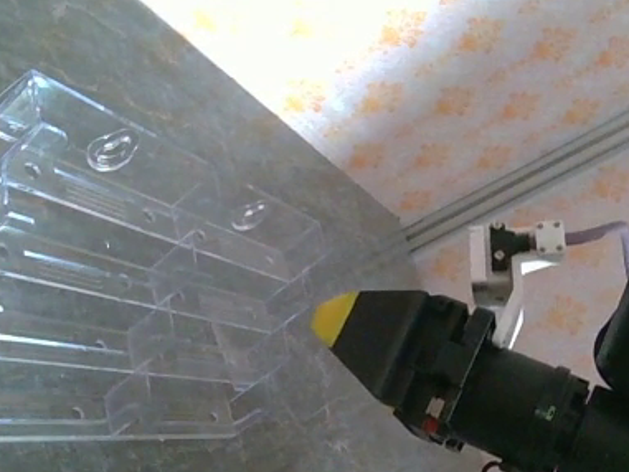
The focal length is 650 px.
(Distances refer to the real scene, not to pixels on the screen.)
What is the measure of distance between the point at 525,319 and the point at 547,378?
0.588m

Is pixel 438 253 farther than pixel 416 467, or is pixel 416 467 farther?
pixel 438 253

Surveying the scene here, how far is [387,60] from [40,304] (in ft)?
1.596

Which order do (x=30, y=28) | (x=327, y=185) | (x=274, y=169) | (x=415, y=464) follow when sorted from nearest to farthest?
1. (x=30, y=28)
2. (x=415, y=464)
3. (x=274, y=169)
4. (x=327, y=185)

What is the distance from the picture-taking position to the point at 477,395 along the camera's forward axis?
12.05 inches

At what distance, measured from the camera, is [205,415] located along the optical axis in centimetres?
37.9

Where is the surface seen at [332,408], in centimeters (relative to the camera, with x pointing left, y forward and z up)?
(-1.5, 51.2, -13.9)

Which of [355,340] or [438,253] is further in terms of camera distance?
[438,253]

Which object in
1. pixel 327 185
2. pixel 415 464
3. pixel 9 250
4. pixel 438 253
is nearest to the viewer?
pixel 9 250

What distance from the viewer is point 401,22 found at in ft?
2.171

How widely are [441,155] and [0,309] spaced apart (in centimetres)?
65.4

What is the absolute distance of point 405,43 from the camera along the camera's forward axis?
68.5 centimetres

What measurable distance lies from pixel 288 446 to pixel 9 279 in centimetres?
21.6

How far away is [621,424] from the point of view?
0.282 m

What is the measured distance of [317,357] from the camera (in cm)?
53.2

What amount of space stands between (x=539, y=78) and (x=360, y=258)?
0.993ft

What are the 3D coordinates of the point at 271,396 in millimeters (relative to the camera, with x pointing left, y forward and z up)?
(30, 448, -113)

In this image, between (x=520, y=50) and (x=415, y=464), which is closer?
(x=415, y=464)

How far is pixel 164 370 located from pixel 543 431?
208 mm

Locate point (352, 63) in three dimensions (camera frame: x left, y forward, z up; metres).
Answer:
(-0.040, 0.692, 0.179)

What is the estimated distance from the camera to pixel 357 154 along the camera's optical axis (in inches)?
32.13

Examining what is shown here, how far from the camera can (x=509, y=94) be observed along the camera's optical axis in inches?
30.98

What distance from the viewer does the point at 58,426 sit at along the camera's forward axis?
0.292m
